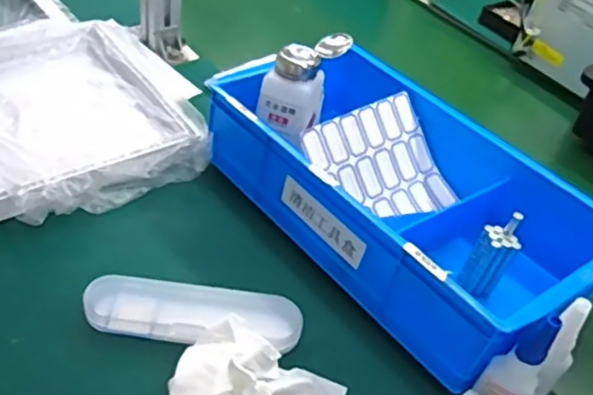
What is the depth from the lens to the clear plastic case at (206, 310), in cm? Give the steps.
Edge pixels: (81, 300), (303, 328)
Actual size parallel to the image plane ≈ 18.4 cm
Size in pixels = sqrt((303 - 81)^2 + (328 - 300)^2) = 224 px
Focal length ≈ 630 px
Distance from the camera = focal length * actual size / size in pixels = 630 * 18.4 / 224 = 51.8 cm
